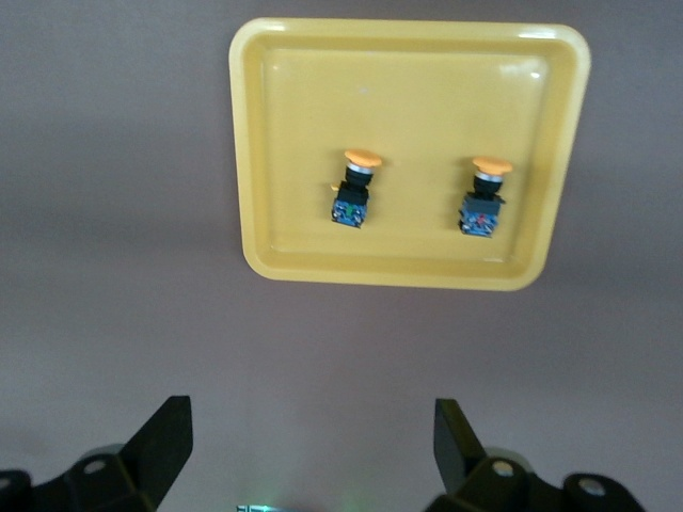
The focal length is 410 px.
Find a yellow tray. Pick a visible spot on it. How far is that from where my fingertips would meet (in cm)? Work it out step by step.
Where the fingertips would meet: pixel (316, 407), depth ≈ 16.4 cm
Yellow tray: pixel (385, 274), depth ≈ 46.9 cm
Forward = object depth - fingertip depth = 46.9 - 16.4 = 30.5 cm
Right of the fingertips ≈ 5.8 cm
Down from the fingertips ≈ -4.0 cm
Distance = √(forward² + right² + down²) = √(30.5² + 5.8² + (-4.0)²) = 31.3 cm
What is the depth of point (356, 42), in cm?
39.0
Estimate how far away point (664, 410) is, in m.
0.55
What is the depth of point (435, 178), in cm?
45.0
